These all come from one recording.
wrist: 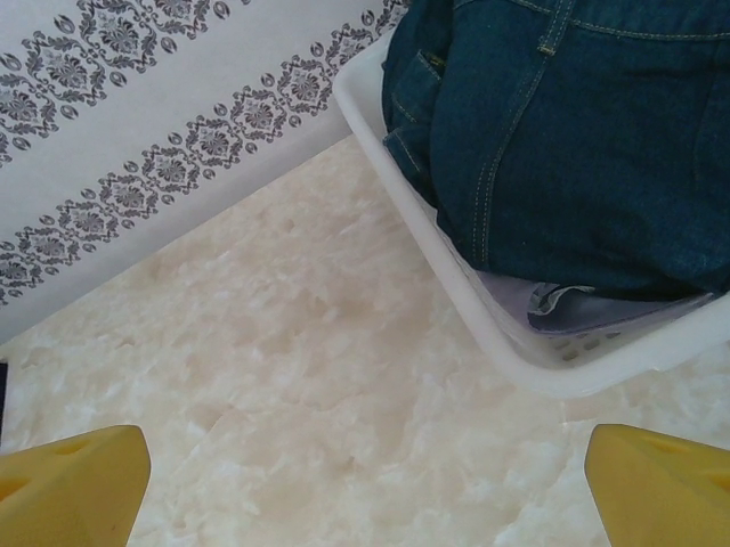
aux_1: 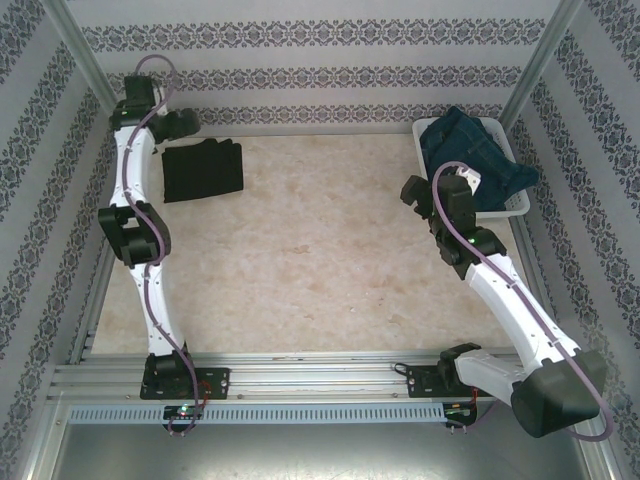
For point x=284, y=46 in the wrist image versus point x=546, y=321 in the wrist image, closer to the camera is point x=546, y=321 in the wrist image.
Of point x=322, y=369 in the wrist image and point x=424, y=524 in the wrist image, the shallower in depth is point x=424, y=524 in the wrist image.
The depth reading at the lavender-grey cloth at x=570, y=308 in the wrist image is 11.0 in.
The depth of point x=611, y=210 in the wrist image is 9.9 in.
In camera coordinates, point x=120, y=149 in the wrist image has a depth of 18.6 in.
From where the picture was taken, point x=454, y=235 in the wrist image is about 11.8 in away.
